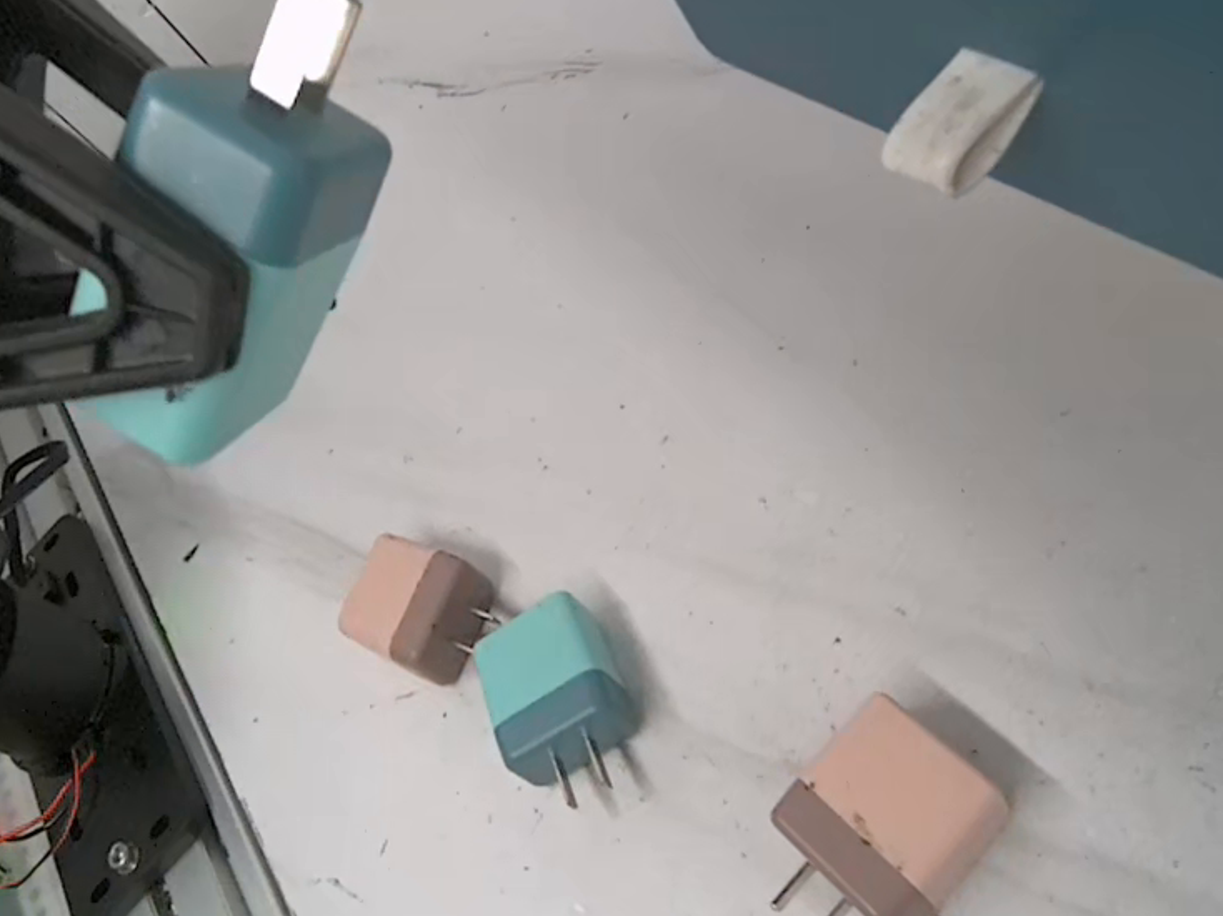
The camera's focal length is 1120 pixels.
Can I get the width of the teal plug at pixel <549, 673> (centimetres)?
5 centimetres

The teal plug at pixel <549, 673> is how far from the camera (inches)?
14 inches

